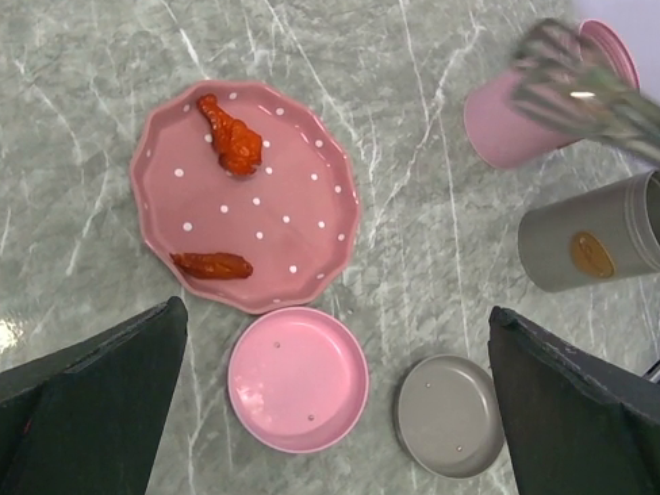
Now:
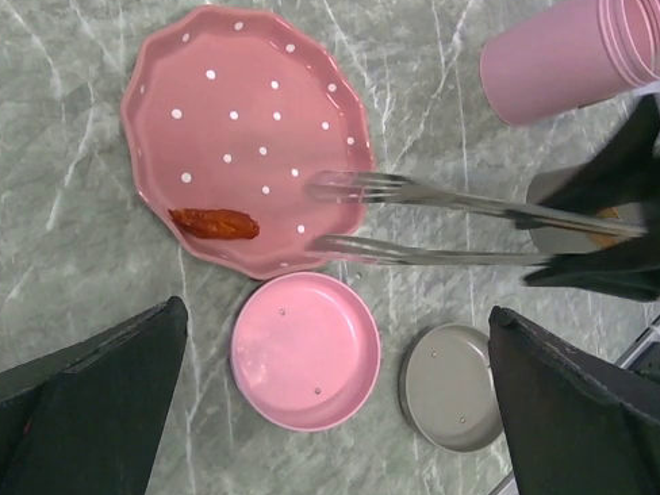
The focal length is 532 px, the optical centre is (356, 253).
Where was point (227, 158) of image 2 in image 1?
[224, 209]
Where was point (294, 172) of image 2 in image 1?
[285, 219]
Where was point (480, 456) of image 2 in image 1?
[482, 487]
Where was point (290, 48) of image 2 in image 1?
[279, 111]
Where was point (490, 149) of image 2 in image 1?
[477, 191]
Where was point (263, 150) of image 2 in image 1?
[256, 201]
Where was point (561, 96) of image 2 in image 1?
[539, 139]
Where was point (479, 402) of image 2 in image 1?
[476, 430]
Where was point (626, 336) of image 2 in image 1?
[635, 368]
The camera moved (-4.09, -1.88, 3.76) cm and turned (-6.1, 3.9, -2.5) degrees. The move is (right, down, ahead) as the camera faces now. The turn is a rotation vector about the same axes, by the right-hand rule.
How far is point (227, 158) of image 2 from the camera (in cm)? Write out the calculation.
Same point in image 1: (224, 209)
Lens distortion: small
Corrected for the turn = (224, 209) rotated by (6.1, -3.9, 2.5) degrees = (186, 143)
Parallax in x = 186 - 227 = -41 px
Pixels from centre = 186 - 356 = -170 px
Depth = (focal length · move right - pixels from centre · move ahead) / parallax = (532 · (-4.09) - (-170) · 3.76) / (-41) = (-2175.88 - (-639.2)) / (-41) = -1536.68 / (-41) = 37.5 cm
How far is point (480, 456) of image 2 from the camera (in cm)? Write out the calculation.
Same point in image 1: (482, 487)
Lens distortion: small
Corrected for the turn = (482, 487) rotated by (6.1, -3.9, 2.5) degrees = (432, 424)
Parallax in x = 432 - 480 = -48 px
Pixels from centre = 432 - 356 = 76 px
Depth = (focal length · move right - pixels from centre · move ahead) / parallax = (532 · (-4.09) - 76 · 3.76) / (-48) = (-2175.88 - 285.76) / (-48) = -2461.64 / (-48) = 51.3 cm
